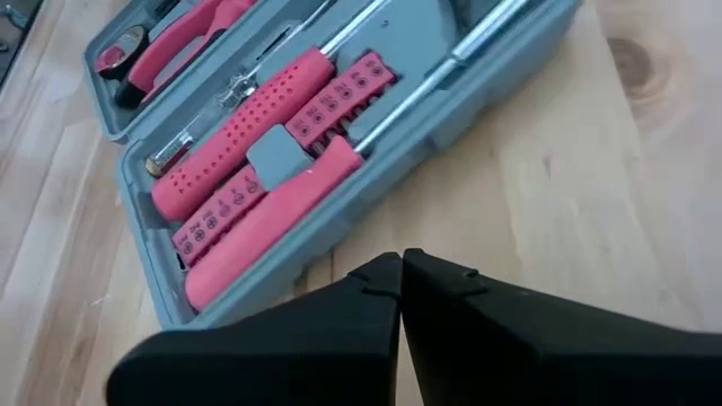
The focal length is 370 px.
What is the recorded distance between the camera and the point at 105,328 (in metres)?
0.189

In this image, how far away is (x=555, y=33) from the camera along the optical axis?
13.3 cm

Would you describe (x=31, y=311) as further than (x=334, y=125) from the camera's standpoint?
Yes

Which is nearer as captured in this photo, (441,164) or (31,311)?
(441,164)

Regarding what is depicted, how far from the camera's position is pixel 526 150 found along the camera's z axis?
0.138 metres

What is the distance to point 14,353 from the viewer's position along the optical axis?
21.1cm

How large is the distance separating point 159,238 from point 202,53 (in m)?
0.114

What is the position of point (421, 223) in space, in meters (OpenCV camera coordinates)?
(0.023, 0.008, 0.144)

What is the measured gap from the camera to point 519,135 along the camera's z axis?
141mm

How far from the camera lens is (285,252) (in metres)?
0.135

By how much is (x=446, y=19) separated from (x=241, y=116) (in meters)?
0.102

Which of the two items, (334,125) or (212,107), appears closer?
(334,125)

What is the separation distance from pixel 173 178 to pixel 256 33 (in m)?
0.090

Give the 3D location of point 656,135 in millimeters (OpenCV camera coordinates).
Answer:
(100, -23, 123)

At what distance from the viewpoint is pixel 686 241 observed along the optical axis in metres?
0.109

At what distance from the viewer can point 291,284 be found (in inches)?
6.16

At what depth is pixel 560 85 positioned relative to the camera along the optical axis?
5.60 inches

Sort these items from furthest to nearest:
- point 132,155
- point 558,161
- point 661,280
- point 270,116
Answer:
point 132,155 → point 270,116 → point 558,161 → point 661,280

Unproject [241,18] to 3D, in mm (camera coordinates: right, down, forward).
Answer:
(-68, -104, 203)

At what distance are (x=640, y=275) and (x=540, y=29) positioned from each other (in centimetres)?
8.7

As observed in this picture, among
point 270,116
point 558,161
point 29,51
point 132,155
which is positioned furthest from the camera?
point 29,51

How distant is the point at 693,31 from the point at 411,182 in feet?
0.376

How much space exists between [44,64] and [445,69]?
0.424 metres
